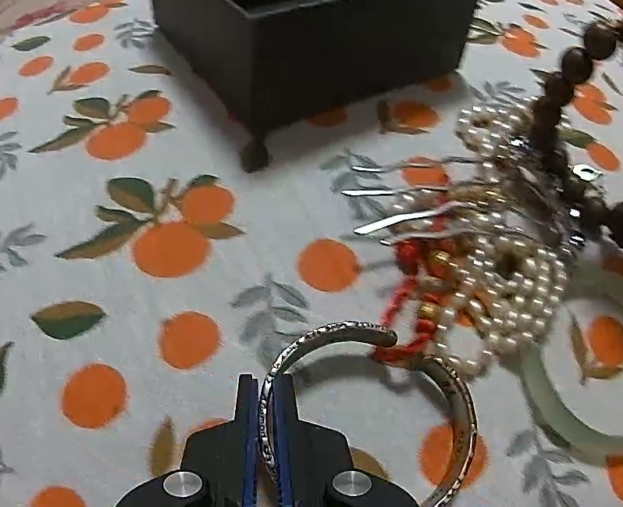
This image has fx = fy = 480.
[request] what's the gap in depth from the spot at 393,411 to the spot at 84,187
A rough figure will do.
[reply] 0.04 meters.
[request] So how far away from us is the spot at 201,374 in this picture? A rough figure will do.
[reply] 0.14 meters.
[request] Could you check if the spot at 215,8 is closer to the camera than 0.38 meters?
[reply] Yes.
[request] Which has the larger depth value, the spot at 567,129 or the spot at 105,299?
[reply] The spot at 567,129.
[request] distance camera the spot at 26,349
A rough figure will do.
[reply] 0.14 meters.
